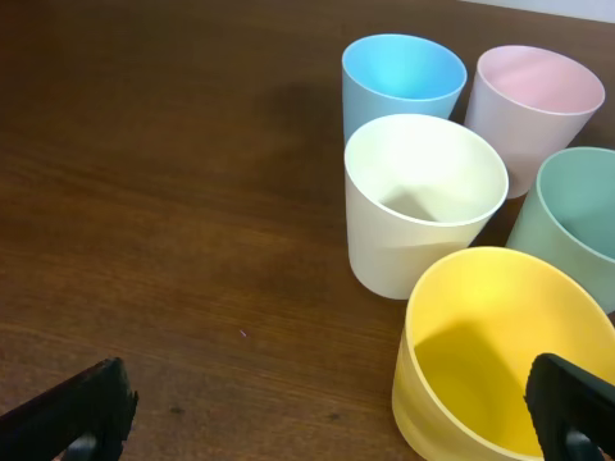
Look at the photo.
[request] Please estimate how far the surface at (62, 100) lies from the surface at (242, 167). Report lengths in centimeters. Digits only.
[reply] 18.0
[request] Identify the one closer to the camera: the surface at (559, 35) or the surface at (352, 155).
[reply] surface at (352, 155)
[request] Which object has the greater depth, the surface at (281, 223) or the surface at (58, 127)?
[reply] surface at (58, 127)
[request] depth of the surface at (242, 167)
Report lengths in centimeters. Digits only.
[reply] 31.5
